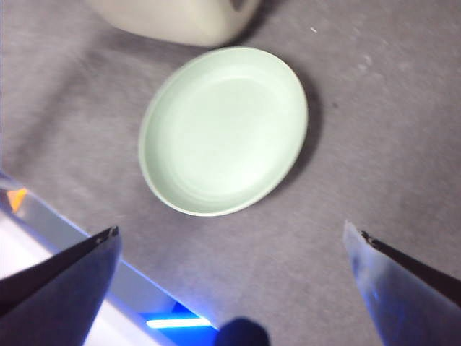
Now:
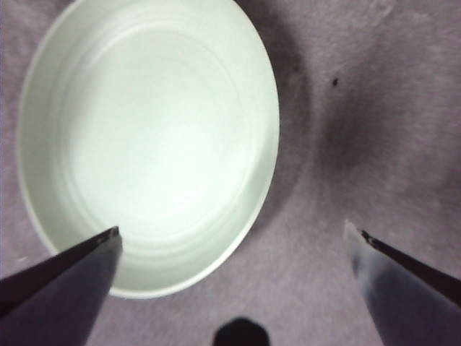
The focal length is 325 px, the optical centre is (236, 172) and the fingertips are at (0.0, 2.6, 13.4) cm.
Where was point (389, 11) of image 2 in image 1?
[364, 73]
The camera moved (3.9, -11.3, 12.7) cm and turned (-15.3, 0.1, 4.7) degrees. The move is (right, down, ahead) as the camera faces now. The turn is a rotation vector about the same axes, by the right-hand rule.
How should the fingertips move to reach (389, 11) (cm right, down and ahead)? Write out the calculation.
Same point in image 1: (364, 73)
Lens distortion: small
Corrected for the turn = (364, 73) rotated by (15.3, -0.1, -4.7) degrees = (367, -45)
Parallax in y = -45 - 11 = -56 px
Pixels from centre = -45 - 172 = -217 px
Depth = (focal length * move down - pixels from centre * move ahead) / parallax = (325 * (-11.3) - (-217) * 12.7) / (-56) = (-3672.5 - (-2755.9)) / (-56) = -916.6 / (-56) = 16.4 cm
Right of the camera = (x - centre x) * depth / focal length = (389 - 236) * 16.4 / 325 = 7.7 cm
Down from the camera = (y - centre y) * depth / focal length = (11 - 172) * 16.4 / 325 = -8.1 cm
Offset = (right, down, depth) - fingertips = (7.7, -8.1, 16.4) - (0.0, 2.6, 13.4) = (7.7, -10.7, 3.0) cm
Is that point where the fingertips would close? no
